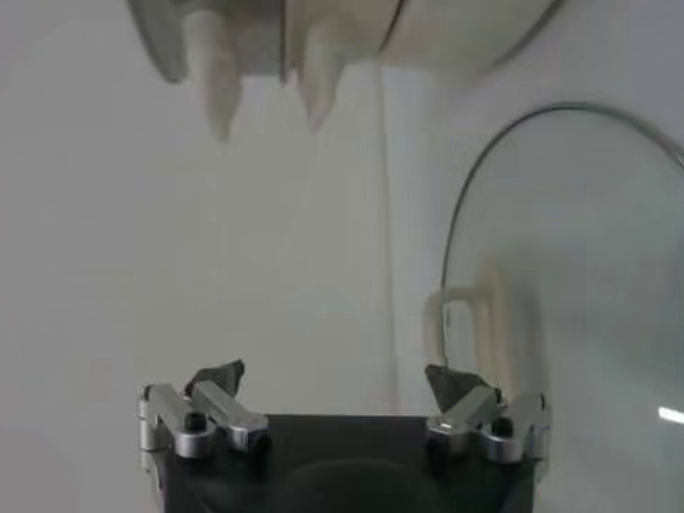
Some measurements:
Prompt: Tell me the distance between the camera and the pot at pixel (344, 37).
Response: ~23.9 centimeters.

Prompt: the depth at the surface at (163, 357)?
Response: ~56.3 centimeters.

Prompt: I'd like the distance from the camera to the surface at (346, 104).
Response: ~59.7 centimeters.

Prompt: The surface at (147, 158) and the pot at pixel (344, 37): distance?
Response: ~40.4 centimeters.

